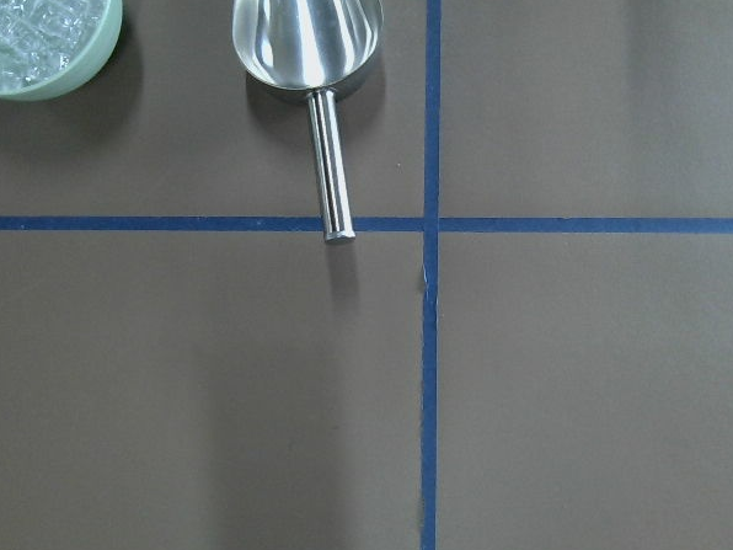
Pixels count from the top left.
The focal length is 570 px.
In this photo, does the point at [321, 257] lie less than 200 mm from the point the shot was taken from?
No.

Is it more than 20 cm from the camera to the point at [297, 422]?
Yes.

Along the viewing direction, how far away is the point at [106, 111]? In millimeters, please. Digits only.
403

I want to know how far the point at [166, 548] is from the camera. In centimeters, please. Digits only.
38.2

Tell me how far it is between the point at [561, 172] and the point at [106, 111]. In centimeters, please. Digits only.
32.0

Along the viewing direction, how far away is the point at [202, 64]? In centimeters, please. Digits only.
40.2

